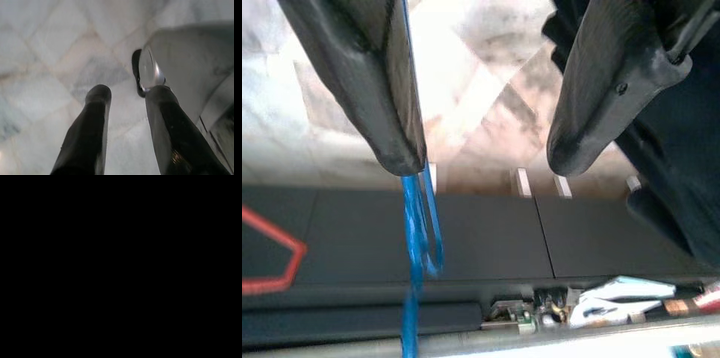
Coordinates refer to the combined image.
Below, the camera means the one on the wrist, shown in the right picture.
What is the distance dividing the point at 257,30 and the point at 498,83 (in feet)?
2.20

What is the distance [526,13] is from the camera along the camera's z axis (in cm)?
80.5

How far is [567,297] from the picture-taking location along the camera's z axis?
0.99 m

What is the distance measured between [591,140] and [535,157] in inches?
47.86

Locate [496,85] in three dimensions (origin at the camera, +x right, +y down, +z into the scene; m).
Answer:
(0.046, -0.314, 0.967)

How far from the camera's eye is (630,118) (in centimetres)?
6.8

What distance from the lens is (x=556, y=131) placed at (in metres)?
0.09

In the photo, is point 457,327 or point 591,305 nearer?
point 457,327

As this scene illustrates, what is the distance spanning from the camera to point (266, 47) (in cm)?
81.6

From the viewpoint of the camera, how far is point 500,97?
1.00m

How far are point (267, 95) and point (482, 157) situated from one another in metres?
0.76

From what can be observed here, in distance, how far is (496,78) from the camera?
945mm

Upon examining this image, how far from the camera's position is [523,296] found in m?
0.97

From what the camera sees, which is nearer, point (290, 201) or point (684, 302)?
point (290, 201)

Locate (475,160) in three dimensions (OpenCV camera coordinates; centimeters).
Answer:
(-3.0, -9.4, 125.5)

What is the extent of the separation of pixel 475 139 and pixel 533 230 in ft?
1.34

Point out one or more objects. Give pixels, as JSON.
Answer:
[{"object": "blue hanger", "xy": [415, 223]}]

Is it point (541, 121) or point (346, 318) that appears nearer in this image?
point (346, 318)
